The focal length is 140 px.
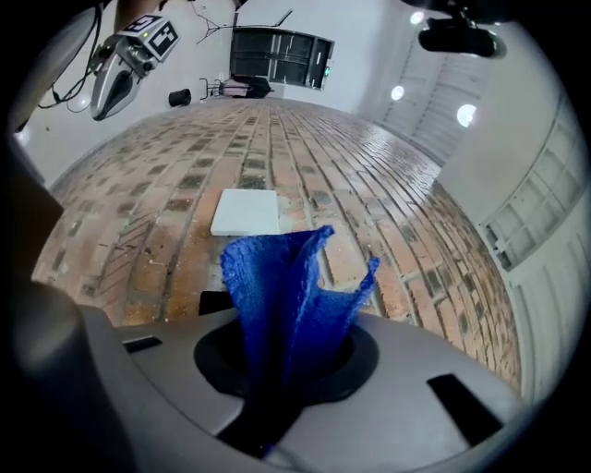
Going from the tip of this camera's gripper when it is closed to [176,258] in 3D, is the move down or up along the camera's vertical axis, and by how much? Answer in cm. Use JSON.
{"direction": "up", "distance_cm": 2.4}

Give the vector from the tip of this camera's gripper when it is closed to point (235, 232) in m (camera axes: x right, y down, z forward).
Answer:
(-0.067, -0.054, 0.058)

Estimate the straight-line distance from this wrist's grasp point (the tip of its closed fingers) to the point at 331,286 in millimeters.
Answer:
67

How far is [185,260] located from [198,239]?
0.104ft

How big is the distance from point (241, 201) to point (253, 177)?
86 mm

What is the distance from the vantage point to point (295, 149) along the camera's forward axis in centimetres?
38.6

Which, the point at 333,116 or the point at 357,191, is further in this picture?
the point at 333,116

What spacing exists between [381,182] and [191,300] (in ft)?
1.607

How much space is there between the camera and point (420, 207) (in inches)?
13.04

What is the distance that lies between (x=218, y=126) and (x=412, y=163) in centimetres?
113.5

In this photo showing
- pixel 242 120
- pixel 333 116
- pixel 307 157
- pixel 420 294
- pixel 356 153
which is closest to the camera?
pixel 420 294

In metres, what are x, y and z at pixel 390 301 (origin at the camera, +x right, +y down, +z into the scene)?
(0.123, 0.089, 0.150)

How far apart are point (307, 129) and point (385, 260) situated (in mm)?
685

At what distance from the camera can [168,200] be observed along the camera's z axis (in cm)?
18.7

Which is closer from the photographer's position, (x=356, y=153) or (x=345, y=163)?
(x=345, y=163)

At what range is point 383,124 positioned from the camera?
317.6 cm

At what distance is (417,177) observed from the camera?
52.3cm

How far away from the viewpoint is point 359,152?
19.80 inches

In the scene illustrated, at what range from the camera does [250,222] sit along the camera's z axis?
6.99 inches

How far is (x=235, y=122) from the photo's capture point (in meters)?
0.530

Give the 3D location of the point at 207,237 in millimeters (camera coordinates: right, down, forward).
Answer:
(-112, 6, 161)

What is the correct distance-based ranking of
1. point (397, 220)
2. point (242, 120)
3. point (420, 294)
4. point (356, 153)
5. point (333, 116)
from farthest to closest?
point (333, 116) > point (242, 120) > point (356, 153) > point (397, 220) > point (420, 294)

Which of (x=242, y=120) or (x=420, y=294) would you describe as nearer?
(x=420, y=294)

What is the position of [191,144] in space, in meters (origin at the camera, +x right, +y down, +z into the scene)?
(-0.323, -0.277, 0.331)

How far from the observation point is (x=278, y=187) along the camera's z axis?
251 millimetres

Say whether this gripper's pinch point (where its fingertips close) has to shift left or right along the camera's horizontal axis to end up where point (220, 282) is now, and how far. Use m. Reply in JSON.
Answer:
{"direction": "left", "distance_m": 0.072}

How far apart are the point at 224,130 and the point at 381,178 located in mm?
591
